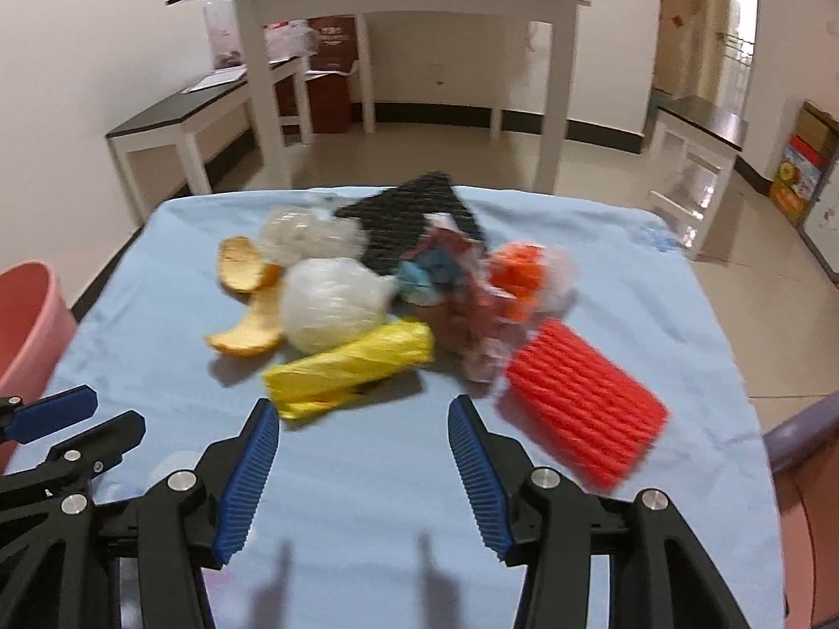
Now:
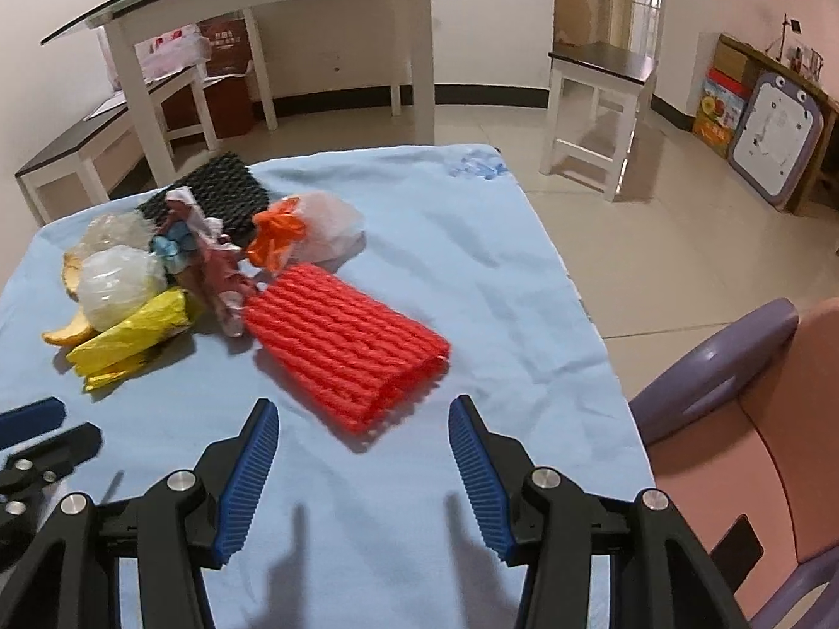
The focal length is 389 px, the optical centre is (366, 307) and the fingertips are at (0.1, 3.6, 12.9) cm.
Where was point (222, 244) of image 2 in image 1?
[493, 288]
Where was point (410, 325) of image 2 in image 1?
[646, 394]
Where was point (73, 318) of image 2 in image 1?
[240, 321]
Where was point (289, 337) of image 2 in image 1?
[561, 396]
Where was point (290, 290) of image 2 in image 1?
[553, 347]
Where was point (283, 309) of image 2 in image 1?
[552, 367]
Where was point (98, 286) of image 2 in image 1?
[318, 302]
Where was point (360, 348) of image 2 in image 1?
[620, 413]
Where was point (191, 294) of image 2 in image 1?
[433, 329]
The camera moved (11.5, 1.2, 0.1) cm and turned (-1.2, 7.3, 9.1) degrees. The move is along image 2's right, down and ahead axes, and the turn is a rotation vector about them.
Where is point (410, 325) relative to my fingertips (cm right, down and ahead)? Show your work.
In image 1: (646, 394)
Lens distortion: too large to triangulate
Depth ~ 18.4 cm
Right of the camera = (x - centre x) * depth / focal length = (410 - 366) * 18.4 / 389 = 2.1 cm
Down from the camera = (y - centre y) * depth / focal length = (325 - 307) * 18.4 / 389 = 0.9 cm
From the fingertips = (right, down, depth) - fingertips = (2.1, 0.9, 18.4) - (0.1, 3.6, 12.9) = (2.0, -2.7, 5.5) cm
Would closing now pinch that exact spot? no
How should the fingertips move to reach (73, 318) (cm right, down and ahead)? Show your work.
In image 1: (240, 321)
Lens distortion: too large to triangulate
Depth ~ 24.5 cm
Right of the camera ~ -23.3 cm
Down from the camera ~ 0.8 cm
From the fingertips = (right, down, depth) - fingertips = (-23.3, 0.8, 24.5) - (0.1, 3.6, 12.9) = (-23.4, -2.8, 11.6) cm
Would closing now pinch that exact spot? no
